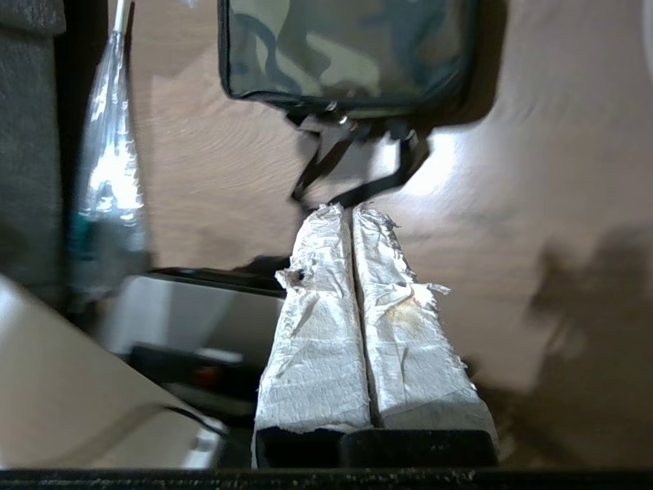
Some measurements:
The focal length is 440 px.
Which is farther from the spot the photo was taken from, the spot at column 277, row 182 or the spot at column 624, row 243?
spot at column 277, row 182

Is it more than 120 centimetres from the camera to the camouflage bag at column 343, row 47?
No.

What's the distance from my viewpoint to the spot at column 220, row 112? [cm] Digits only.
78.7

